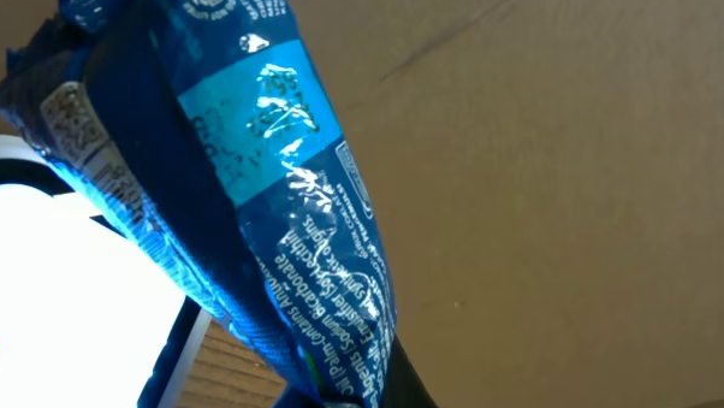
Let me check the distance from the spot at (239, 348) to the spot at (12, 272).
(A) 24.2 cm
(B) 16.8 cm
(B) 16.8 cm
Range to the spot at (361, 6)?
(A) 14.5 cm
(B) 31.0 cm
(A) 14.5 cm
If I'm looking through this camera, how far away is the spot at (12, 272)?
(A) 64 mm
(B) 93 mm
(B) 93 mm
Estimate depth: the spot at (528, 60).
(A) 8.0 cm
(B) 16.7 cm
(B) 16.7 cm
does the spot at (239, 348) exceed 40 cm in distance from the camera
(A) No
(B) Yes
(A) No
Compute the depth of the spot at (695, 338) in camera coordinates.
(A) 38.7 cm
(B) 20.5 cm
(A) 38.7 cm
